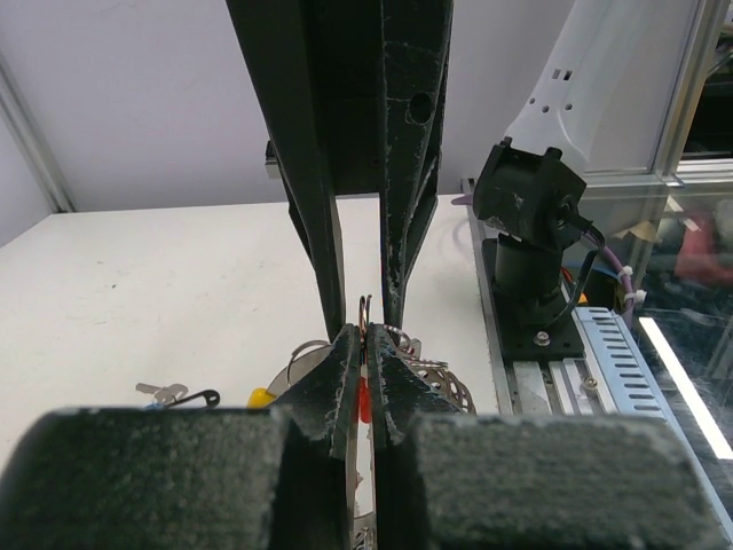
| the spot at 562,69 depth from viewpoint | 0.36 m |
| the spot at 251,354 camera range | 0.43 m |
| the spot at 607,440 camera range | 0.03 m |
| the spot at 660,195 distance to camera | 0.62 m |
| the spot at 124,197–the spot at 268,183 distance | 0.28 m |
